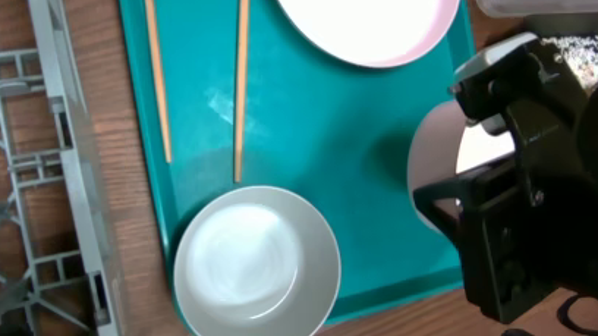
Q1. Has the spot at <72, 38> got more than 0.63 meters of space between it and the camera? Yes or no?
A1. No.

Q2. Say which is nearer to the lens: the spot at <463, 122> or the spot at <378, 185>.
A2. spot at <463, 122>

Q3. Checking: how far is the spot at <62, 194> from my camera right now? [metres] Digits only.
A3. 0.327

Q4. how far is it the spot at <62, 194> to the spot at <137, 132>
[metres] Digits only.
A4. 0.069

Q5. What is the distance between the camera and the spot at <416, 266>? [metres] Digits only.
A5. 0.426

Q6. Check whether the spot at <137, 132> lies at a greater depth than the spot at <440, 313>. Yes or no?
A6. No.

Q7. Measure how far the spot at <440, 313> and the spot at <72, 38> are from each other. [metres] Digits only.
A7. 0.381

Q8. distance from the spot at <416, 266> to the spot at <463, 122>? [metres] Digits only.
A8. 0.163

